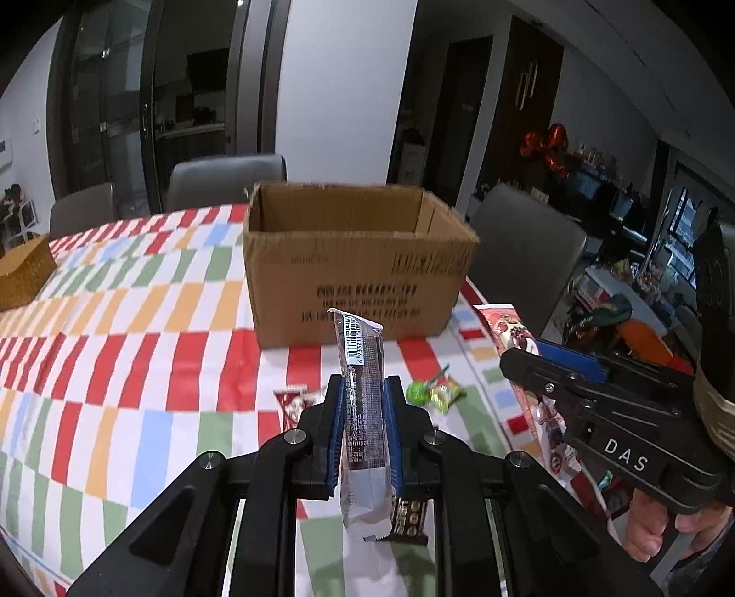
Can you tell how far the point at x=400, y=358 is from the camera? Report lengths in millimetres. Roughly 330 millimetres from the viewpoint.
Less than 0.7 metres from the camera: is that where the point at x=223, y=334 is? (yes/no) Yes
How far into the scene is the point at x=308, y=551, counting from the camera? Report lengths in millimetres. About 161 millimetres from the camera.
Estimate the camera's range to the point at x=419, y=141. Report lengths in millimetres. Somewhere near 3126 millimetres.
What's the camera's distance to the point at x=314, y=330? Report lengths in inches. Roughly 11.9 inches.
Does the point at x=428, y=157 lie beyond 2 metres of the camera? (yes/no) Yes
